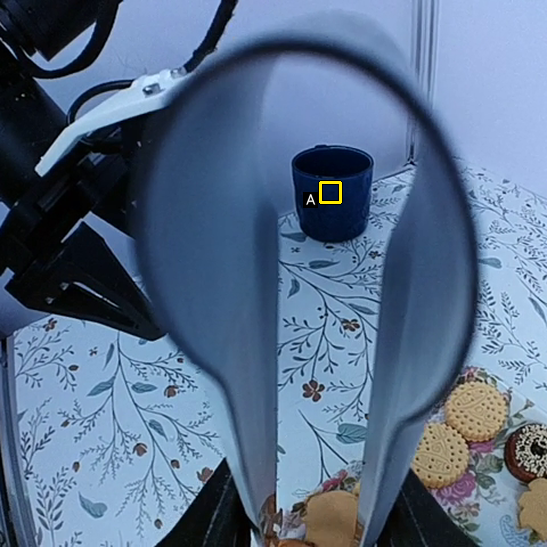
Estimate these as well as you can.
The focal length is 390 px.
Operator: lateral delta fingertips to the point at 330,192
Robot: right: 2.5 centimetres
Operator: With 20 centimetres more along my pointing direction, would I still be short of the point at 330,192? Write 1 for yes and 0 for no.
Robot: 1
